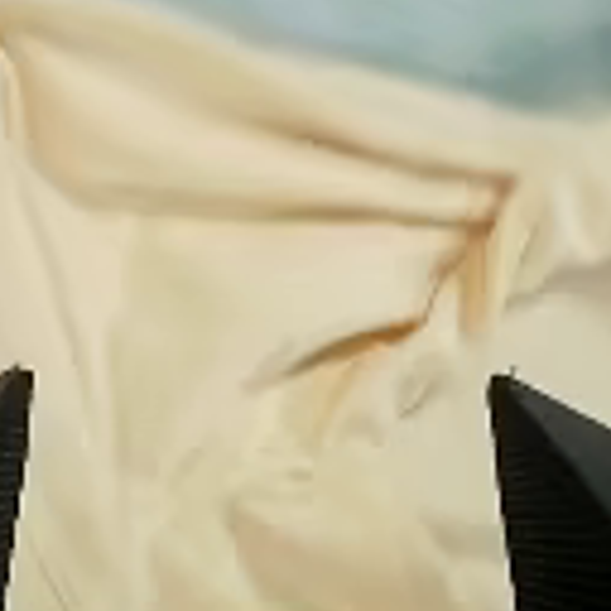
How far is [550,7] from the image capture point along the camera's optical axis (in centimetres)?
45.2

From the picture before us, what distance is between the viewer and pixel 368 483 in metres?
0.377

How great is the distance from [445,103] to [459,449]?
0.122 metres

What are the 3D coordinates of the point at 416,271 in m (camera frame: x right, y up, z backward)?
(0.038, 0.012, -0.395)

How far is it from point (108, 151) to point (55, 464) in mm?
83

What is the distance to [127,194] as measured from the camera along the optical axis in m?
0.313

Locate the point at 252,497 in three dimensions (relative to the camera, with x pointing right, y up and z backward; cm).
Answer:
(-1.6, -5.6, -34.2)

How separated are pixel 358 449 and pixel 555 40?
189mm

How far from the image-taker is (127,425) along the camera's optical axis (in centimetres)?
31.2

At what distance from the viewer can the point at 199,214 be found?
0.331m

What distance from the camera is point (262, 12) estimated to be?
346mm

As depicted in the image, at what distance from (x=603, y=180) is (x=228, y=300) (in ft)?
0.667

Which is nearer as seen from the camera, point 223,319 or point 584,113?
point 223,319

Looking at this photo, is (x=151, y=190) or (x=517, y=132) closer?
(x=151, y=190)

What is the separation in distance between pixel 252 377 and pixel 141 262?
5.0cm

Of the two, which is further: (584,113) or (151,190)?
(584,113)

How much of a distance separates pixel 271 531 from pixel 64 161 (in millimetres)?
127

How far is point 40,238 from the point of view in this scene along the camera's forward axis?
29.5cm

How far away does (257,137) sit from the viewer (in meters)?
0.344

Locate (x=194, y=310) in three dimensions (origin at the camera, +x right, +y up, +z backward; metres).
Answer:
(-0.032, -0.001, -0.330)

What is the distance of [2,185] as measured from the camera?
0.285 meters
